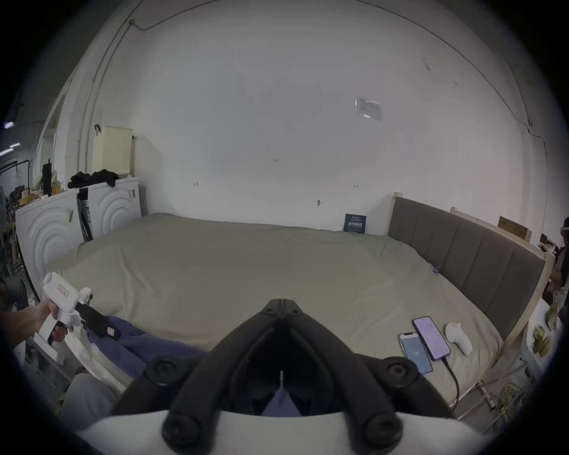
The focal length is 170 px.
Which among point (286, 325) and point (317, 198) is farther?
point (317, 198)

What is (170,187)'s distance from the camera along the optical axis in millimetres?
1235

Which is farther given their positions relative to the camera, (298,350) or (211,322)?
(211,322)

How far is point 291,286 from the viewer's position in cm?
54.3

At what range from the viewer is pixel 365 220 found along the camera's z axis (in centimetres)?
123.8

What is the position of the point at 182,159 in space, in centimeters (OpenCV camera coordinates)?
(-84.5, -56.9, 115.9)

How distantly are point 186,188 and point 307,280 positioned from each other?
1.222 meters

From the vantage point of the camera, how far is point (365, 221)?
4.064 feet

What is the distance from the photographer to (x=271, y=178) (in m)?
1.184

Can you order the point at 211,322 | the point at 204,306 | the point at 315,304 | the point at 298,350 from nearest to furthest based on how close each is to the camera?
1. the point at 298,350
2. the point at 211,322
3. the point at 204,306
4. the point at 315,304

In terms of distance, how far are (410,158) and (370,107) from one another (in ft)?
1.714

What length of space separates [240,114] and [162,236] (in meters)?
0.998

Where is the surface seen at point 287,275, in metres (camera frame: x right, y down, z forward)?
(0.011, 0.176, 0.608)

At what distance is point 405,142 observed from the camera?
3.356 feet

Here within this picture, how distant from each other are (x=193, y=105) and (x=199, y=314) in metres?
1.493

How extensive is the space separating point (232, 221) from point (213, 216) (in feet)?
0.565

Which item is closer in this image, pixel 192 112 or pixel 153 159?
pixel 192 112

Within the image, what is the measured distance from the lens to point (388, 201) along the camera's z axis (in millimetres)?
1183

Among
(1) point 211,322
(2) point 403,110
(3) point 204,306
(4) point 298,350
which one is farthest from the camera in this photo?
(2) point 403,110

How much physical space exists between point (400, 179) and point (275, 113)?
1.095 m

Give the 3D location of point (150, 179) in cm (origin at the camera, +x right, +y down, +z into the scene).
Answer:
(-127.0, -45.2, 121.8)

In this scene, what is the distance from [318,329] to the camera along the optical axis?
71 millimetres

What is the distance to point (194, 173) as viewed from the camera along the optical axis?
1.192 metres
